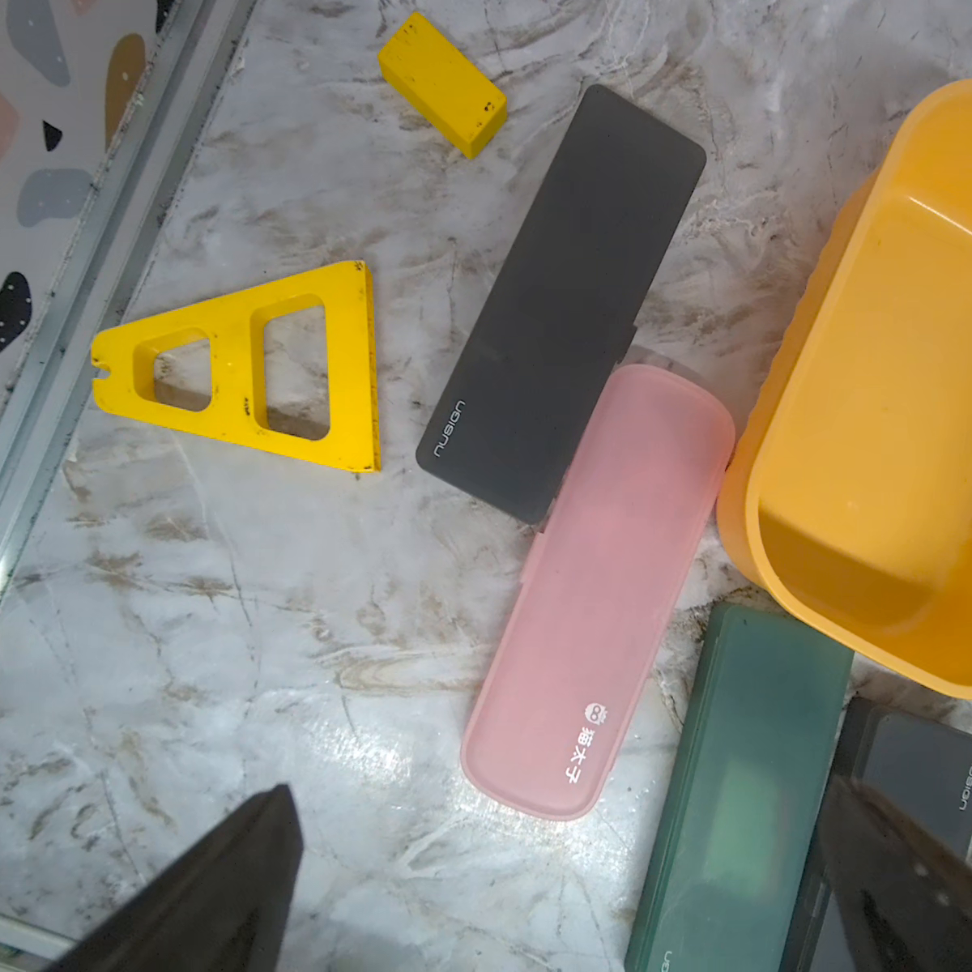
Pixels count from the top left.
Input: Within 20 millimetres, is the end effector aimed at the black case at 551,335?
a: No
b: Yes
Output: a
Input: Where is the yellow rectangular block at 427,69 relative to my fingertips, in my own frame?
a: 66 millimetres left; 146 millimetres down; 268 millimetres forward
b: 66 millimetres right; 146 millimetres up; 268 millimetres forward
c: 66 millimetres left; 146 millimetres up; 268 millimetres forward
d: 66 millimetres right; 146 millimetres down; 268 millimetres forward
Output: c
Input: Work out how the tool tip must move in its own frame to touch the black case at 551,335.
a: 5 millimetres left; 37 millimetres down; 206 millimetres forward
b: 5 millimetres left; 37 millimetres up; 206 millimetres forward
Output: b
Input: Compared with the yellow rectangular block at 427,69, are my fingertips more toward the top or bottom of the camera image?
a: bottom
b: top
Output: a
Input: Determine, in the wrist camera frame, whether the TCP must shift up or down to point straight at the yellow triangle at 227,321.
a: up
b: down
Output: a
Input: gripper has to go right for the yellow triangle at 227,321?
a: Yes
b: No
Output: b
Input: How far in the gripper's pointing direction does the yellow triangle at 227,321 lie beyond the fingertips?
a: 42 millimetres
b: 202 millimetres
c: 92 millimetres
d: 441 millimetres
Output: b
